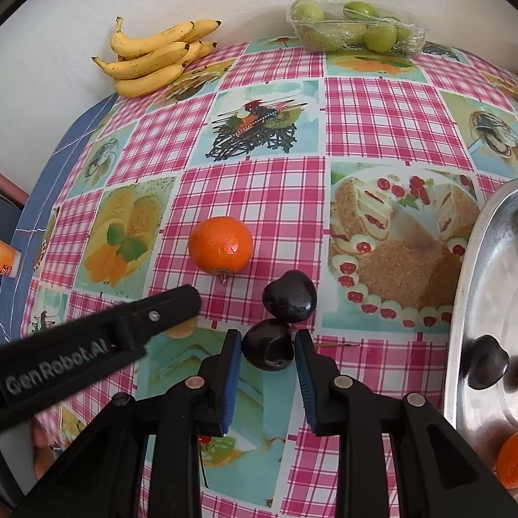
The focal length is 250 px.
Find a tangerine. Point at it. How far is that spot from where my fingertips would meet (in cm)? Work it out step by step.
Where the fingertips would meet: pixel (267, 341), depth ~ 12.9 cm
Tangerine: pixel (219, 243), depth ~ 12.6 cm
Ahead = object depth - fingertip depth = 12.6 - 12.9 = -0.3 cm
Right of the fingertips ~ -2.5 cm
Down from the fingertips ~ -5.2 cm
Straight-line distance = sqrt(ahead**2 + right**2 + down**2) = sqrt((-0.3)**2 + (-2.5)**2 + (-5.2)**2) = 5.8 cm
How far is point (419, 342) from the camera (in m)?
0.111
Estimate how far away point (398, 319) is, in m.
0.119
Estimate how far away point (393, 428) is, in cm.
6.2
